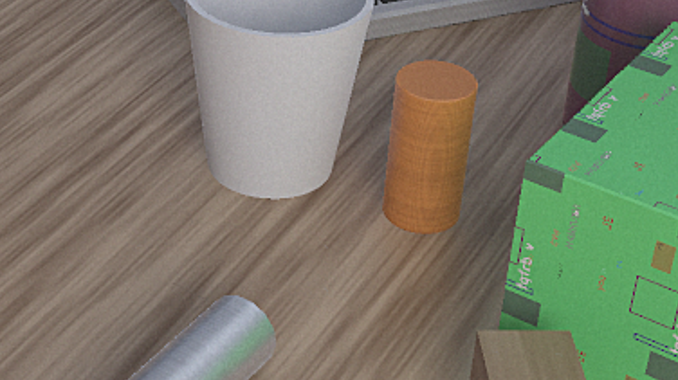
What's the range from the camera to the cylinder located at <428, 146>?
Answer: 586 millimetres
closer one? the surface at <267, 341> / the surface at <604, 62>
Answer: The surface at <267, 341>
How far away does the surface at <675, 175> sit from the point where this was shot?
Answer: 507 millimetres
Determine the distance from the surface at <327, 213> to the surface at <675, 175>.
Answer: 157 millimetres
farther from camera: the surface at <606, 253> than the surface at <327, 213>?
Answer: No
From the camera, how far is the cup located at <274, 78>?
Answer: 581 millimetres
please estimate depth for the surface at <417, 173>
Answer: 594 millimetres
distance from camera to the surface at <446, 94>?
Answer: 579 millimetres
